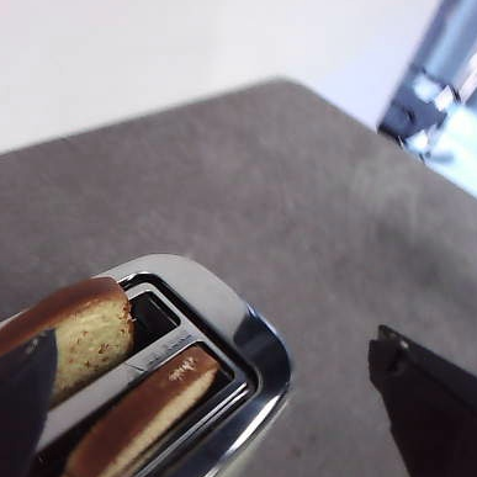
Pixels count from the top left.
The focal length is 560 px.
the bread near (88,313) lateral offset from jaws: Left: 76 millimetres.
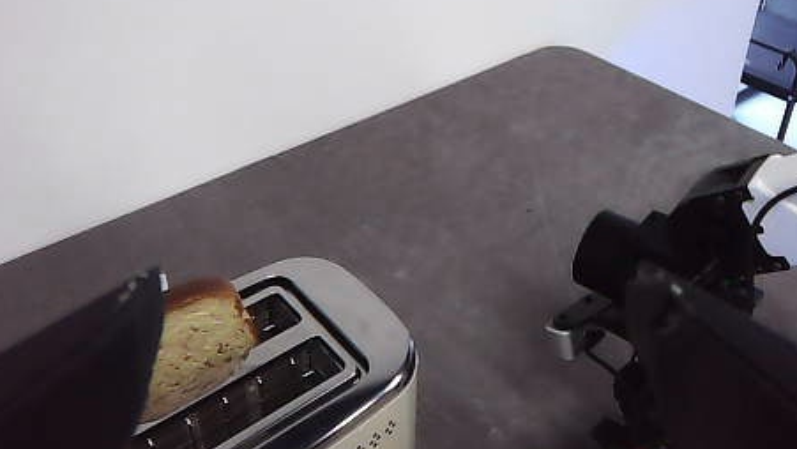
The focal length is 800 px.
the bread near (211,333) lateral offset from jaws: Left: 122 millimetres.
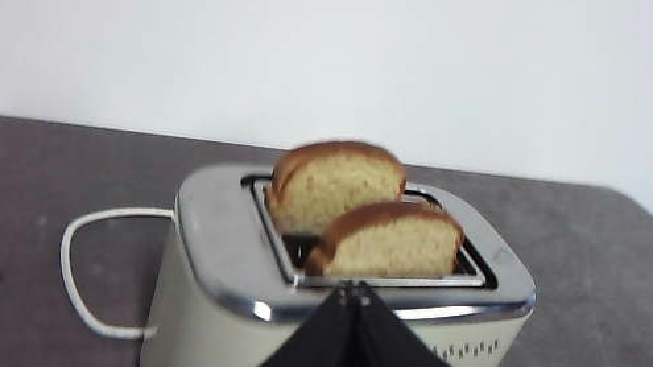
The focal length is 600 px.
the bread near (323,180) lateral offset from jaws: Left: 20 millimetres.
